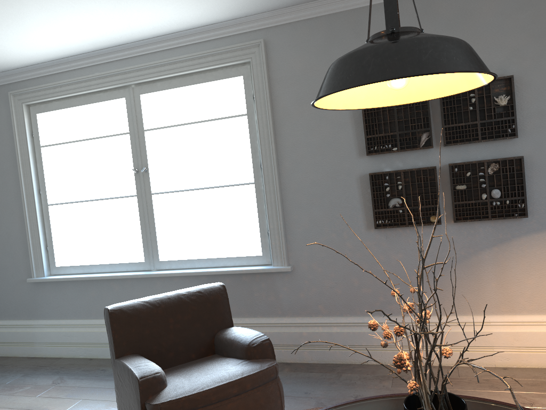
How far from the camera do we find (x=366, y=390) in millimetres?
3167

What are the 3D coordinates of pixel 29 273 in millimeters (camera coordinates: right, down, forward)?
(-2374, 698, 4612)

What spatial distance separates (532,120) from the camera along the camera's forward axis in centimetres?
316

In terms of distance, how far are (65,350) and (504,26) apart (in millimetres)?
4567

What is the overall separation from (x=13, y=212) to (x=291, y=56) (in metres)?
3.10

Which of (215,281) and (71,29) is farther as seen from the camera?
(215,281)

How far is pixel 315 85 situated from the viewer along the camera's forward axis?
3.60m

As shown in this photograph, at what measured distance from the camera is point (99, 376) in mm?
3924

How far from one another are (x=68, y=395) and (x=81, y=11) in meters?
2.81

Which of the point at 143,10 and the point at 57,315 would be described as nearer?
the point at 143,10

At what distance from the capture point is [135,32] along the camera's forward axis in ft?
12.2

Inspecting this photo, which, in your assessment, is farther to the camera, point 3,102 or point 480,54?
point 3,102

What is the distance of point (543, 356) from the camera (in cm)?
321

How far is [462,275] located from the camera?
338cm

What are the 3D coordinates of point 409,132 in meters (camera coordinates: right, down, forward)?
(0.98, -0.50, 3.40)

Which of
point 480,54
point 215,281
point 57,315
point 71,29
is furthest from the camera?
point 57,315

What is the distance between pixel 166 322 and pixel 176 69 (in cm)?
209

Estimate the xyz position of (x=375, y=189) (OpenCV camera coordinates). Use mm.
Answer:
(745, -92, 3448)

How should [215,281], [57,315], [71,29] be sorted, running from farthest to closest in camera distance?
[57,315] > [215,281] > [71,29]

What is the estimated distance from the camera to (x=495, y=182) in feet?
10.5

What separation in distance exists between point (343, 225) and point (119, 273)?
211cm

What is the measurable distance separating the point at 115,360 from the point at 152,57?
97.5 inches

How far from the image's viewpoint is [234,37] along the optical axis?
3776mm
